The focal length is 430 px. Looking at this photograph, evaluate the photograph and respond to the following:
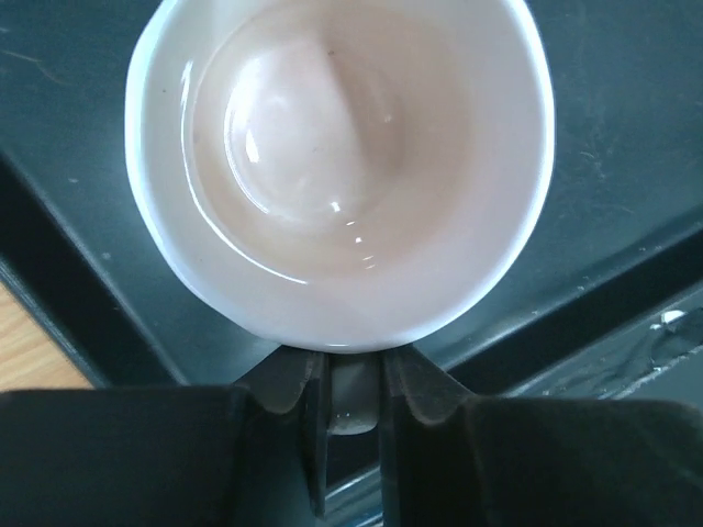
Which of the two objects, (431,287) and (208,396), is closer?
(208,396)

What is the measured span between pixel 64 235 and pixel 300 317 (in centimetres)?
11.2

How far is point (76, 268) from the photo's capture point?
0.518 ft

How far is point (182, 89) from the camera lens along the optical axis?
0.09 m

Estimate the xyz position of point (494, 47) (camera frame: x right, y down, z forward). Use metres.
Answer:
(0.031, -0.049, 0.095)

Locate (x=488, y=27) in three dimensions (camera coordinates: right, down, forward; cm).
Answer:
(2.9, -5.3, 9.3)

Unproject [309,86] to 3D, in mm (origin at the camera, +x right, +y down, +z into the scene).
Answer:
(-15, -56, 132)

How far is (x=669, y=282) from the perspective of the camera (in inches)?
8.11

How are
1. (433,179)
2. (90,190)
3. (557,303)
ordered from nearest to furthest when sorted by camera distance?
(433,179), (90,190), (557,303)

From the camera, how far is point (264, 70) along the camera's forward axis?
0.418 feet

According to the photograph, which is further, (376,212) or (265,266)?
(376,212)

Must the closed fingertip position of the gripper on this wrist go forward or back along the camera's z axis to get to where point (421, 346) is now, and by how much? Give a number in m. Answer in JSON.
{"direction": "forward", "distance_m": 0.056}

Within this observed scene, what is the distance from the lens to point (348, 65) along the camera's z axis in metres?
0.13

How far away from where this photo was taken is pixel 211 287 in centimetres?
9.2

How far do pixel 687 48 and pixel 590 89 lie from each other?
50 millimetres

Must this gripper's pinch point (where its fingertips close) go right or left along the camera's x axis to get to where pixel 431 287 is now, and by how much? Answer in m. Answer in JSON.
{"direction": "right", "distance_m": 0.019}

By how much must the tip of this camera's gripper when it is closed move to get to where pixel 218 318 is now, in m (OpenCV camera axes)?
(-0.058, 0.003, 0.031)

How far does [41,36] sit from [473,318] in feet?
0.66

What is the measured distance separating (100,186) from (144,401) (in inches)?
5.90

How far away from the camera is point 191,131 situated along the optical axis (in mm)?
101

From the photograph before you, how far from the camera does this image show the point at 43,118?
14.5 centimetres

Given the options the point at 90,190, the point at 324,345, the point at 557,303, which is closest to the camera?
the point at 324,345

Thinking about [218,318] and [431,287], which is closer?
[431,287]

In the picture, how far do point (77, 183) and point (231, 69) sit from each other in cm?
8.0

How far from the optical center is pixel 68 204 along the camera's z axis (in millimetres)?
155

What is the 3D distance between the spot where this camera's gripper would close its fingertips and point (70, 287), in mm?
104
